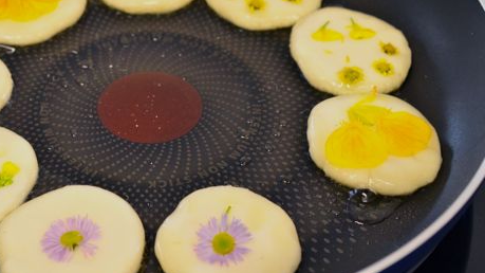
In this picture, how far from the camera is the pancake with orange petal at (374, 143) (millimetres)? Roughly is fine. Answer: 509 mm
So how far away from us is the yellow flower petal at (355, 147) in this picture (millimetres)? Roughly is fine. Answer: 508 mm
Quick one: depth of the edible flower at (375, 135) (millimetres)? Roughly is fine. Answer: 511 mm
At what distance from the camera does the surface at (203, 138) appear (millimetres)? Roughly is fine. Answer: 529 mm
Range to the surface at (148, 53) (millimetres)? Roughly is fine. Answer: 565 mm
